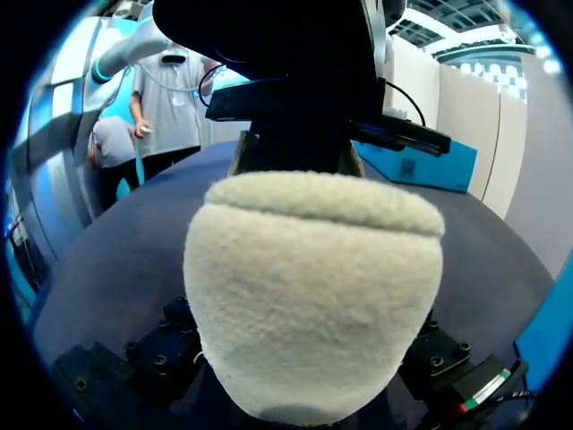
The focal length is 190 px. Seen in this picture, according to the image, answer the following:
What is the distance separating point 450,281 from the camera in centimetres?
14.7

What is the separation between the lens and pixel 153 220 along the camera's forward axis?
0.228 meters

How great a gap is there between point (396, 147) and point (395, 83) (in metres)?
1.803

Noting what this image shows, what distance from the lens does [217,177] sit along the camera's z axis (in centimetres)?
38.0

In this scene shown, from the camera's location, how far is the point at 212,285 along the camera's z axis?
40mm

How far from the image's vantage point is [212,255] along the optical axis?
0.040m

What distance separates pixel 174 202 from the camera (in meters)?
0.279

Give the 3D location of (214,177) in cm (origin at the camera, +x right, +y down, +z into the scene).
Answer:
(-18.8, -9.5, 38.4)

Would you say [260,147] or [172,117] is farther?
[172,117]

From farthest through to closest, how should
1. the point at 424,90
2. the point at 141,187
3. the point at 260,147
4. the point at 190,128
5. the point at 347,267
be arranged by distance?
the point at 424,90 > the point at 190,128 > the point at 141,187 > the point at 260,147 > the point at 347,267

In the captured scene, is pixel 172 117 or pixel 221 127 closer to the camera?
pixel 172 117

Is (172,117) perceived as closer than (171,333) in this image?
No

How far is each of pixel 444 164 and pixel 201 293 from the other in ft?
1.768

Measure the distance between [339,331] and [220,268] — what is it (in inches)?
1.19

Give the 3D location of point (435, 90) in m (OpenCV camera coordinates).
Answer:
(1.506, -1.440, 1.285)

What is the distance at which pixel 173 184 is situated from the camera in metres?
0.358

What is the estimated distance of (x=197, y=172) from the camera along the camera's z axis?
1.395 ft

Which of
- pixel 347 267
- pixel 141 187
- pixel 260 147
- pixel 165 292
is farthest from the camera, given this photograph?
pixel 141 187

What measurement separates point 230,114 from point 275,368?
109 mm

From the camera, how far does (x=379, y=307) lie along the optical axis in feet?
0.113

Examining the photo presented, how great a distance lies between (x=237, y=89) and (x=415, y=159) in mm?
428

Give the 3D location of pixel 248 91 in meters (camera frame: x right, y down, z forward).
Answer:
(-0.025, -0.064, 0.076)

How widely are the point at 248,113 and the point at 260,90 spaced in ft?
0.043
